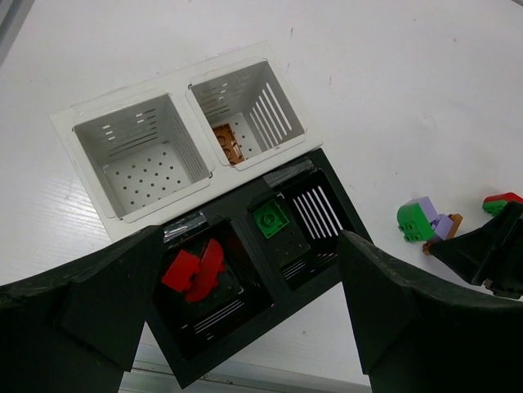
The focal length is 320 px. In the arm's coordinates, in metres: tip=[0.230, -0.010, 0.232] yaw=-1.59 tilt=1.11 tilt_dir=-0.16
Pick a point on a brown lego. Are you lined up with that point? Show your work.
Brown lego: pixel (230, 142)
Where the gripper would land if lowered vertically: (205, 251)
Offset right in the picture ≈ 0.024 m
Offset up in the picture ≈ 0.122 m
Picture right, in the arm's axes = (cos(yaw), sin(yaw)) = (cos(-1.59), sin(-1.59)) = (-0.019, -1.000)
Picture up, in the arm's axes = (-sin(yaw), cos(yaw)) = (1.000, -0.019)
Move = offset right × picture right + offset up × picture up = 0.024 × (-0.019, -1.000) + 0.122 × (1.000, -0.019) = (0.122, -0.026) m
Goal = tip + move = (0.230, -0.010) + (0.122, -0.026) = (0.352, -0.036) m
Distance to move = √(0.122² + (-0.026)²) = 0.125 m
Lined up (within 0.02 m)? 0.125 ≥ 0.02, so no
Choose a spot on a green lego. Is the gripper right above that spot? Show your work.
Green lego: pixel (270, 219)
Where the gripper would land if lowered vertically: (205, 251)
Offset right in the picture ≈ 0.071 m
Offset up in the picture ≈ 0.037 m
Picture right, in the arm's axes = (cos(yaw), sin(yaw)) = (cos(-1.59), sin(-1.59)) = (-0.019, -1.000)
Picture up, in the arm's axes = (-sin(yaw), cos(yaw)) = (1.000, -0.019)
Move = offset right × picture right + offset up × picture up = 0.071 × (-0.019, -1.000) + 0.037 × (1.000, -0.019) = (0.036, -0.072) m
Goal = tip + move = (0.230, -0.010) + (0.036, -0.072) = (0.266, -0.082) m
Distance to move = √(0.036² + (-0.072)²) = 0.080 m
Lined up (within 0.02 m)? 0.080 ≥ 0.02, so no
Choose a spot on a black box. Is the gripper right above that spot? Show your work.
Black box: pixel (260, 327)
Where the gripper would land if lowered vertically: (205, 251)
Offset right in the picture ≈ 0.035 m
Offset up in the picture ≈ -0.058 m
Picture right, in the arm's axes = (cos(yaw), sin(yaw)) = (cos(-1.59), sin(-1.59)) = (-0.019, -1.000)
Picture up, in the arm's axes = (-sin(yaw), cos(yaw)) = (1.000, -0.019)
Move = offset right × picture right + offset up × picture up = 0.035 × (-0.019, -1.000) + (-0.058) × (1.000, -0.019) = (-0.059, -0.034) m
Goal = tip + move = (0.230, -0.010) + (-0.059, -0.034) = (0.171, -0.044) m
Distance to move = √((-0.059)² + (-0.034)²) = 0.068 m
Lined up (within 0.02 m)? 0.068 ≥ 0.02, so no
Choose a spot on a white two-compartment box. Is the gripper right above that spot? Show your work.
White two-compartment box: pixel (69, 123)
Where the gripper would land if lowered vertically: (205, 251)
Offset right in the picture ≈ -0.110 m
Offset up in the picture ≈ 0.084 m
Picture right, in the arm's axes = (cos(yaw), sin(yaw)) = (cos(-1.59), sin(-1.59)) = (-0.019, -1.000)
Picture up, in the arm's axes = (-sin(yaw), cos(yaw)) = (1.000, -0.019)
Move = offset right × picture right + offset up × picture up = -0.110 × (-0.019, -1.000) + 0.084 × (1.000, -0.019) = (0.086, 0.108) m
Goal = tip + move = (0.230, -0.010) + (0.086, 0.108) = (0.316, 0.098) m
Distance to move = √(0.086² + 0.108²) = 0.138 m
Lined up (within 0.02 m)? 0.138 ≥ 0.02, so no
